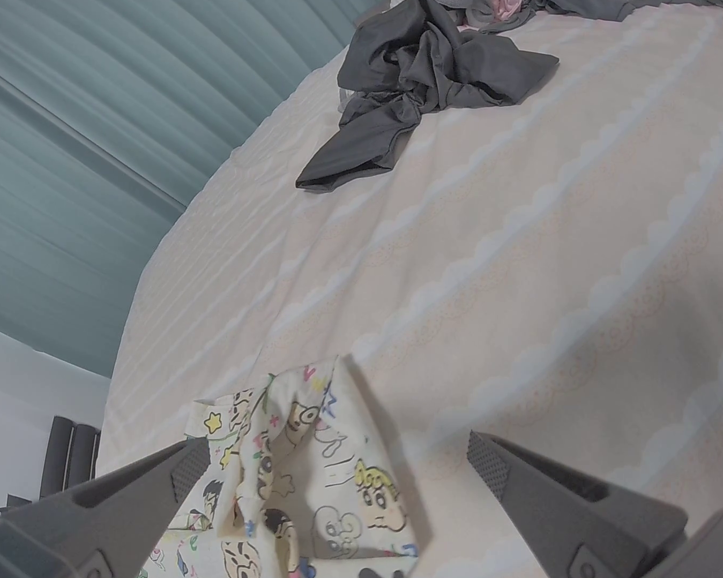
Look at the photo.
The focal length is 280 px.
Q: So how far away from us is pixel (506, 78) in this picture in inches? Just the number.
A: 8.8
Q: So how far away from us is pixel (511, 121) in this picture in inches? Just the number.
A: 8.9
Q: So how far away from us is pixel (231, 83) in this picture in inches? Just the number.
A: 41.3
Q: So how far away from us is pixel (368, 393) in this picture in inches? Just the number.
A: 7.2
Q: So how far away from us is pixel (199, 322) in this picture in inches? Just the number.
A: 15.9
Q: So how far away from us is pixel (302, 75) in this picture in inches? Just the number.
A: 45.8
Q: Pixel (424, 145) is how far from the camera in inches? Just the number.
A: 10.8
